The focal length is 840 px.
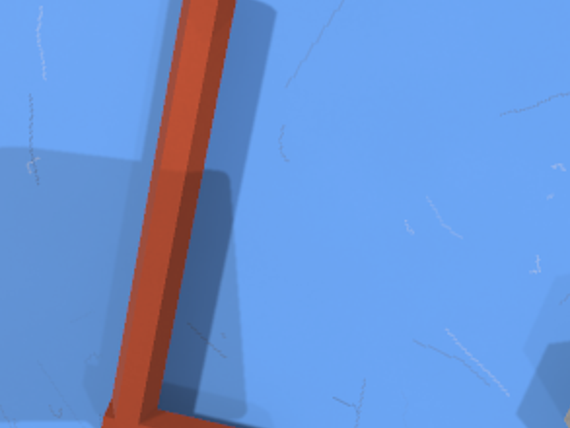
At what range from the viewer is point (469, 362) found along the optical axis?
0.502 feet

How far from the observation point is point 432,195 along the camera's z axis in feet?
0.491

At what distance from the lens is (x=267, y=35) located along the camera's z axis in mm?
149

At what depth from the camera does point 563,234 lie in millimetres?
148

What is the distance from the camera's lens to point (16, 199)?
15.8 centimetres

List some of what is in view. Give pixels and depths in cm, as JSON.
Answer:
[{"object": "hex key", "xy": [170, 253], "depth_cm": 14.8}]

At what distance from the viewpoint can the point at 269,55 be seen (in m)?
0.149

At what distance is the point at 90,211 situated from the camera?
6.17 inches

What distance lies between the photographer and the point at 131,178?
0.155 m
